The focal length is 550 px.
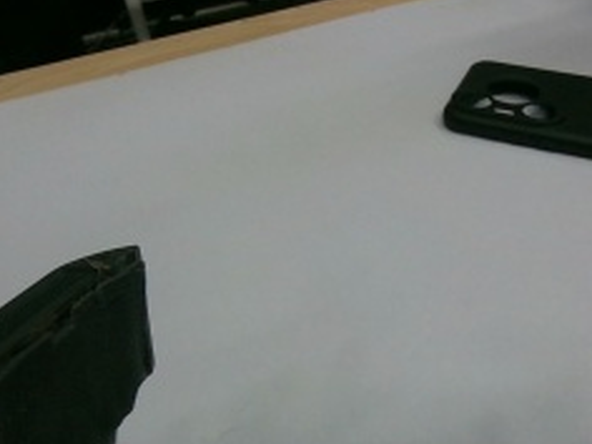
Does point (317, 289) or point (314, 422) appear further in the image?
point (317, 289)

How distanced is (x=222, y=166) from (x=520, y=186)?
0.154m

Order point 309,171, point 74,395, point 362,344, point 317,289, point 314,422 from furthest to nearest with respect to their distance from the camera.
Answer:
point 309,171, point 317,289, point 362,344, point 314,422, point 74,395

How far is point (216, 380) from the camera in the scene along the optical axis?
0.195 m

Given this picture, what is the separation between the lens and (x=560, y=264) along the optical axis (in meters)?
0.217

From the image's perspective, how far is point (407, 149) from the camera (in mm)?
292

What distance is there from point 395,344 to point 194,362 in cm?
7.4

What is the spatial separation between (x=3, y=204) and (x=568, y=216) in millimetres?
274

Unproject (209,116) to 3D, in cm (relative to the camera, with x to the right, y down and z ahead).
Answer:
(-5.0, -6.3, 33.8)

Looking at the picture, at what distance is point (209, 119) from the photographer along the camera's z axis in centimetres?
33.6

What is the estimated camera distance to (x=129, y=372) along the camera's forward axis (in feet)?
0.280

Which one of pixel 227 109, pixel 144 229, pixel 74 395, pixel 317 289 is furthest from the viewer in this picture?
pixel 227 109

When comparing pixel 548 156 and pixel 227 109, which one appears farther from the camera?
pixel 227 109

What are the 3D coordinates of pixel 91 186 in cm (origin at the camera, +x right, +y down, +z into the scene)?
(-10.4, -1.8, 29.5)

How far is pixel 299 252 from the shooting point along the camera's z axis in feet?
0.788

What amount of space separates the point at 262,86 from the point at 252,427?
0.240 metres

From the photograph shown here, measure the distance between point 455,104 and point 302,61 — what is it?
0.415ft

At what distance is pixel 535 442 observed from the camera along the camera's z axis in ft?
0.529

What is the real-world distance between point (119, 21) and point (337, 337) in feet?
6.004

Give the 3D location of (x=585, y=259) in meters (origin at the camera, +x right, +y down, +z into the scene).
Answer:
(0.122, 0.016, 0.217)

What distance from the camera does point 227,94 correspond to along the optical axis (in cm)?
35.8

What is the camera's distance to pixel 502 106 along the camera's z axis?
11.58 inches

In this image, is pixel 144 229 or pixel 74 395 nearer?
pixel 74 395
